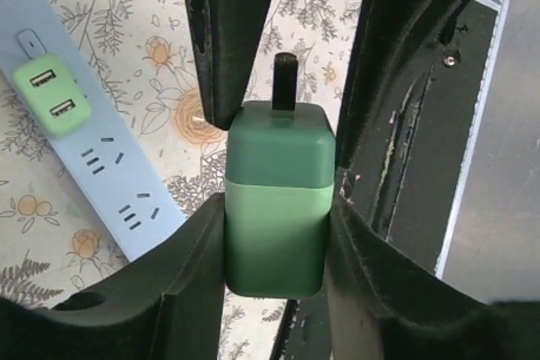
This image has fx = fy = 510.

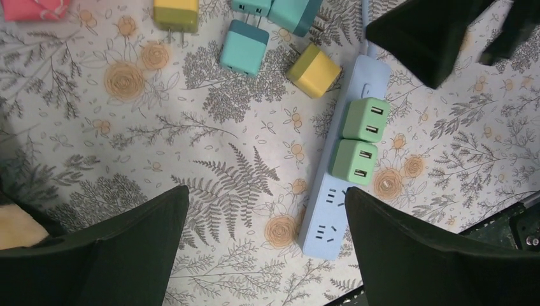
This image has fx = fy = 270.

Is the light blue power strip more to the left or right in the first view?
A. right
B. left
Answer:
B
